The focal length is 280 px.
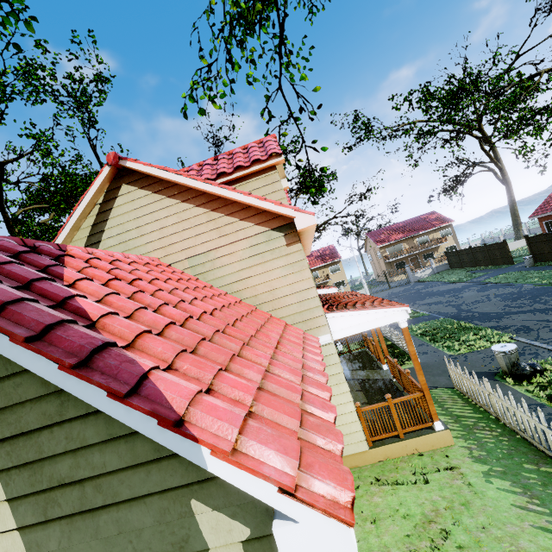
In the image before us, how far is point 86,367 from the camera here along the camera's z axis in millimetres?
2031

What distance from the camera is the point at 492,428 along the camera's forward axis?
690 centimetres

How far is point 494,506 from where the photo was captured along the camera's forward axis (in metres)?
4.93

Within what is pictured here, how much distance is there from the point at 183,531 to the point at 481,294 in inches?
955

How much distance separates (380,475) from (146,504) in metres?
6.11

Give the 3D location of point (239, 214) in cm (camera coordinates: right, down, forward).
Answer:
(-96, -162, 725)

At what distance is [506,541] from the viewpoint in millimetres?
4344

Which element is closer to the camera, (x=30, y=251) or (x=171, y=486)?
(x=171, y=486)

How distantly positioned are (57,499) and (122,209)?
6.90 metres

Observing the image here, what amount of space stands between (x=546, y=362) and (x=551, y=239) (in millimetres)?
19779

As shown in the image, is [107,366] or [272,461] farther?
[107,366]

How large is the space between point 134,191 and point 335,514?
816 centimetres

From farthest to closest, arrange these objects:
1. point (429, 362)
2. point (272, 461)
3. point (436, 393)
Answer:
point (429, 362), point (436, 393), point (272, 461)

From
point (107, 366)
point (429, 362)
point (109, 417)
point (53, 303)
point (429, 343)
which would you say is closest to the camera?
point (107, 366)

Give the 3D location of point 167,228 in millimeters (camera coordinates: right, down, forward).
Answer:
(-2923, -1293, 7453)

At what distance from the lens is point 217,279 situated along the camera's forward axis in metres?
7.30

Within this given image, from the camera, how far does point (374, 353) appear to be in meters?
12.3

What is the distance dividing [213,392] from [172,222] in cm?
598

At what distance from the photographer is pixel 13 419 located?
235 cm

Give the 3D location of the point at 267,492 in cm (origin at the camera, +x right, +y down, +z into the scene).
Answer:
(-5, 142, 182)

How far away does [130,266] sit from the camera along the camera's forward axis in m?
5.12

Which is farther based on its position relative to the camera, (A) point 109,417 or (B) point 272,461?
(A) point 109,417

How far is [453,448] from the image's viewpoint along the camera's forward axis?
21.6ft
